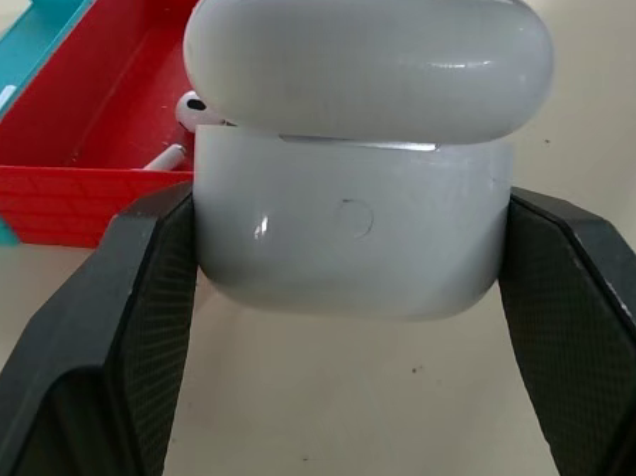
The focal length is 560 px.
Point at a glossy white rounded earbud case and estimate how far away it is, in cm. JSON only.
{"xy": [354, 196], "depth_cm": 8.4}
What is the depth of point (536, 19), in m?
0.08
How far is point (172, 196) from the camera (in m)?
0.09
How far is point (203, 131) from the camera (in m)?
0.09
